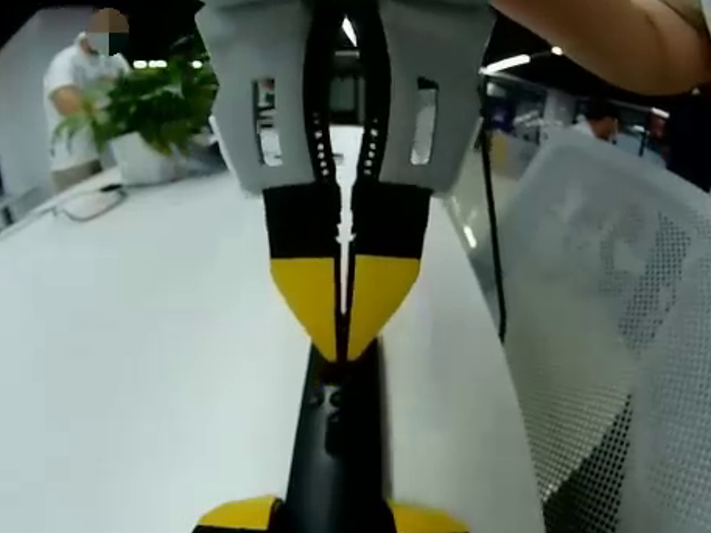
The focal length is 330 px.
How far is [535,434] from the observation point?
0.18 metres

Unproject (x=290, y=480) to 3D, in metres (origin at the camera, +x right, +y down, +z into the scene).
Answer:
(-0.026, 0.085, 0.110)

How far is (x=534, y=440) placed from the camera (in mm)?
173

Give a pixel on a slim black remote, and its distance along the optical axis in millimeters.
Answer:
[335, 471], 113 millimeters

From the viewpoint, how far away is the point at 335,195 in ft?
0.33

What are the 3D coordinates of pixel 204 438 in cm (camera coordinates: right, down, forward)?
(-7.5, 8.2, 13.3)

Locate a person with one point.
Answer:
[78, 75]

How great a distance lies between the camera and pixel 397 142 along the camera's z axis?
9.1cm

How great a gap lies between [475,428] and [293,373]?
0.341 feet

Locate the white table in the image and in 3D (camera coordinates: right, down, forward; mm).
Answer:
[86, 401], at (-168, 74, 141)

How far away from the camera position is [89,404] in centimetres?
13.9

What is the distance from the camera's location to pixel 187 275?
268 mm

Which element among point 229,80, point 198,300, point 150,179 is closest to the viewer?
point 229,80

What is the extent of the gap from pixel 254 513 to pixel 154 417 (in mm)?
105

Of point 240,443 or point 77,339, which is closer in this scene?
point 240,443

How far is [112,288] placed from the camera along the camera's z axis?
0.25 metres

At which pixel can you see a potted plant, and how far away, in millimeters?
(140, 106), 486 millimeters

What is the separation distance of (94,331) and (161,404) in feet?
0.38

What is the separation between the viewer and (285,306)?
0.23 metres

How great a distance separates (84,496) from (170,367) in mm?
98

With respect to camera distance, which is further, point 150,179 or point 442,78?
point 150,179
